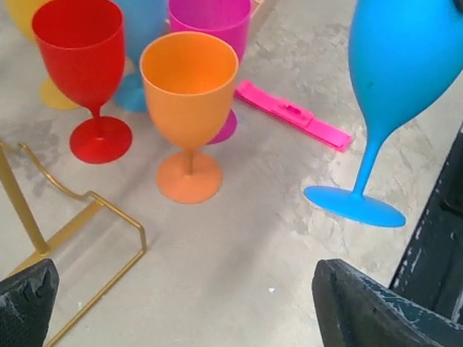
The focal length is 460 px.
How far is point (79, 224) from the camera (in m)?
0.436
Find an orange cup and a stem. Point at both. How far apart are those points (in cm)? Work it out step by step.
Orange cup: pixel (187, 63), depth ≈ 43.1 cm
Stem: pixel (373, 141), depth ≈ 31.9 cm
Offset in the image plane ≈ 16.1 cm
Depth offset = 43.1 − 31.9 = 11.2 cm
Straight-line distance = √(offset in the image plane² + depth offset²) = √(16.1² + 11.2²) = 19.6 cm
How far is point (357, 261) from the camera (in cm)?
47.3
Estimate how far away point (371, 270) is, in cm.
46.9
